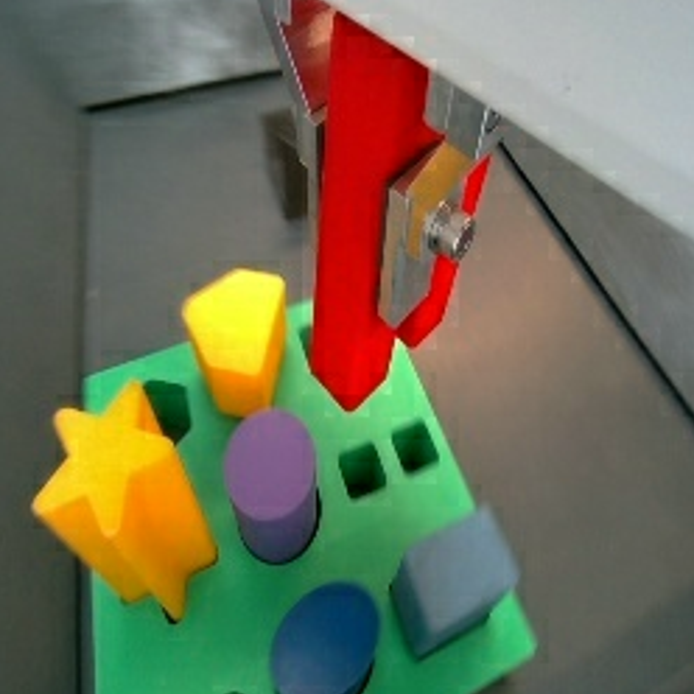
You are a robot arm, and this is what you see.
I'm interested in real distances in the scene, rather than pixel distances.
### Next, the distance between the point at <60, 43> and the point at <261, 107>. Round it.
About 25 cm.

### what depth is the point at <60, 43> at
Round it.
About 53 cm from the camera.

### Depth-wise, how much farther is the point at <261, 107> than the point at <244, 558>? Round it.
32 cm behind.

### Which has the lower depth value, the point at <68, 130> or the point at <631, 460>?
The point at <631, 460> is closer to the camera.

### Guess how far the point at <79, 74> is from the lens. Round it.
Its depth is about 54 cm.

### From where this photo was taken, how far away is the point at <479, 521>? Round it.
Maybe 23 cm.

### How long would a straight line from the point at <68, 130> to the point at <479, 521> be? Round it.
Roughly 54 cm.

